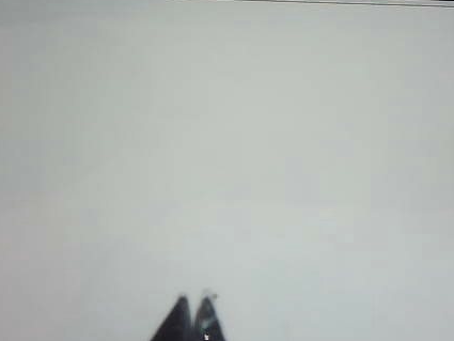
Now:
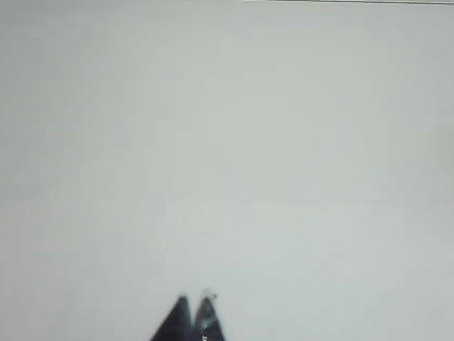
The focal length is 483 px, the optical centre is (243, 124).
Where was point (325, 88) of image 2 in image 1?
[340, 90]
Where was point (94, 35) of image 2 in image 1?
[110, 36]
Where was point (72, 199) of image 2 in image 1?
[88, 198]
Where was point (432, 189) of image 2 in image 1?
[449, 194]
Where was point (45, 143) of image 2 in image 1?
[62, 142]
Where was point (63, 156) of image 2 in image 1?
[80, 155]
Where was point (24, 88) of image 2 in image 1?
[41, 87]
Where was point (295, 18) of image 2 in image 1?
[310, 20]
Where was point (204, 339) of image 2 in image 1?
on the gripper
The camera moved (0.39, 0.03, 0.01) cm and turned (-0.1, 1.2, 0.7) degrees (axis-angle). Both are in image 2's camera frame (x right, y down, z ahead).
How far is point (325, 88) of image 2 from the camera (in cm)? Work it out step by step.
Match in image 1: (340, 90)
Lens distortion: small
Corrected for the turn = (340, 90) rotated by (0.1, -1.2, -0.7) degrees = (329, 88)
Disparity in x = 329 − 325 = 4 px, too small to triangulate
Depth ≈ 39.5 cm
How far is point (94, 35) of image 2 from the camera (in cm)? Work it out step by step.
Match in image 1: (110, 36)
Lens distortion: small
Corrected for the turn = (110, 36) rotated by (0.1, -1.2, -0.7) degrees = (98, 36)
Disparity in x = 98 − 94 = 4 px, too small to triangulate
Depth ≈ 45.8 cm
